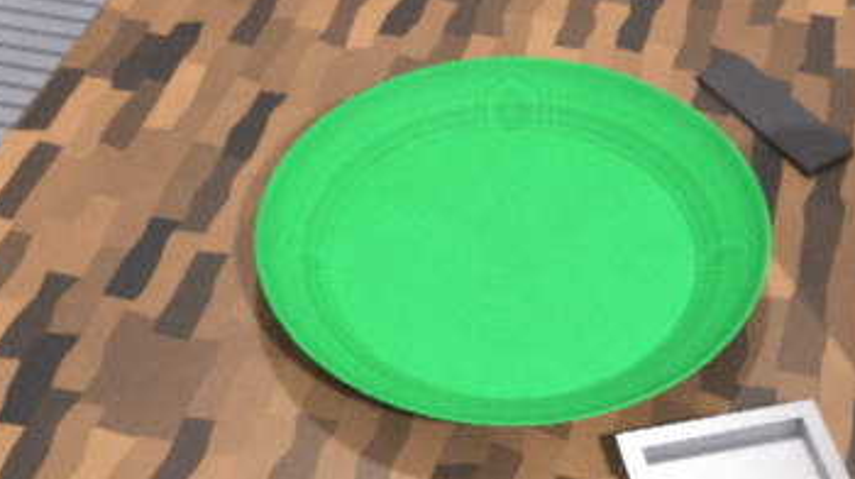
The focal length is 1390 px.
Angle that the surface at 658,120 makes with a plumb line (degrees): 52 degrees
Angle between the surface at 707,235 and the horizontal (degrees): 34 degrees
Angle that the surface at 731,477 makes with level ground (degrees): 0 degrees
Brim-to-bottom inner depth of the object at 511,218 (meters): 0.021 meters
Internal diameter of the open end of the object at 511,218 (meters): 0.211 meters
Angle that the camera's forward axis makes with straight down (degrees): 44 degrees
